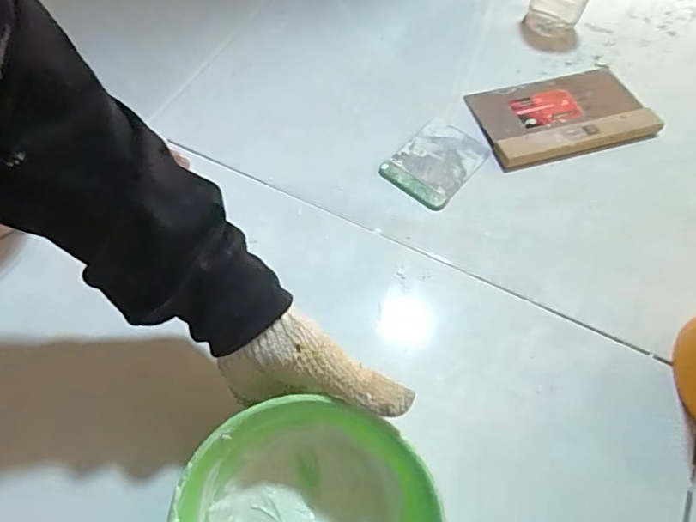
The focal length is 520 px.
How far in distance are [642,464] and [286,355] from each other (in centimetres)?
31.1

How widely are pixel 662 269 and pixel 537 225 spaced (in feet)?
0.41

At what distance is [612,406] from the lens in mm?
441

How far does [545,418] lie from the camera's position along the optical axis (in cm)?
44.0

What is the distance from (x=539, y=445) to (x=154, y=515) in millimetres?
311

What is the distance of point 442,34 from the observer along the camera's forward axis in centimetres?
67.6

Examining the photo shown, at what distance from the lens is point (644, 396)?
0.45 m

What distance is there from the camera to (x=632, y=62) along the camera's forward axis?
646 mm

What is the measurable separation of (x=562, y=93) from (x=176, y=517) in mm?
587

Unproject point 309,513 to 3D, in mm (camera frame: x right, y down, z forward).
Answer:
(-28, 181, 372)

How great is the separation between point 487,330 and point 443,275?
0.220 feet

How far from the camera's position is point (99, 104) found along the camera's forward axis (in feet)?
0.90

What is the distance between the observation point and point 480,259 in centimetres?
51.5

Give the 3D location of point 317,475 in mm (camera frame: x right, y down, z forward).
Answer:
(-22, 155, 375)

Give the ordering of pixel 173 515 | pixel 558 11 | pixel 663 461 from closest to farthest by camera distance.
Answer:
pixel 173 515 < pixel 663 461 < pixel 558 11

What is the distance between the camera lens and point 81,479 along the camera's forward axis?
1.320 ft

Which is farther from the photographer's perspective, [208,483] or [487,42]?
[487,42]

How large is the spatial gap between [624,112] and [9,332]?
66.9 centimetres

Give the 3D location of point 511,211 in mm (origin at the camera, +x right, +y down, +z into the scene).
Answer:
(169, -51, 538)

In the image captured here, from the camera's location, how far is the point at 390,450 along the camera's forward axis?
335mm

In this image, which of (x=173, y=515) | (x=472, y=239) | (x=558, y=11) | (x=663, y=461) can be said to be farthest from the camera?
(x=558, y=11)

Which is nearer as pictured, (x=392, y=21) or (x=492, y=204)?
(x=492, y=204)

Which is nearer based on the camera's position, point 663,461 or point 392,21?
point 663,461
